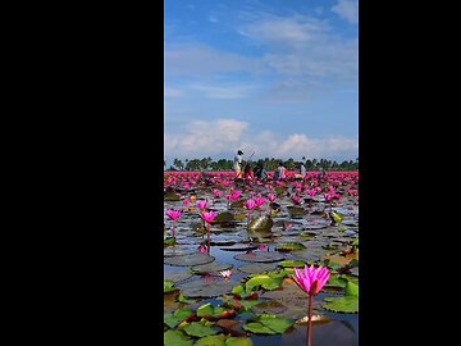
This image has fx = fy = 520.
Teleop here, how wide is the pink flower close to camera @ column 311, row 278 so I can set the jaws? 0.11m.
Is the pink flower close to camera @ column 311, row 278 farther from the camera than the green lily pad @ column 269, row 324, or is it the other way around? The green lily pad.
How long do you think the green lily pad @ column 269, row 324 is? 0.20m.
